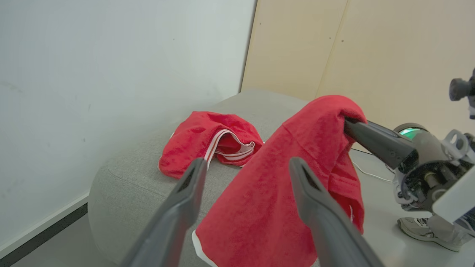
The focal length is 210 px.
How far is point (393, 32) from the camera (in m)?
1.167
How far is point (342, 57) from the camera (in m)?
1.313
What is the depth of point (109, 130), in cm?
66.8
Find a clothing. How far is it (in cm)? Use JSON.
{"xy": [213, 133], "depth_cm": 40.5}
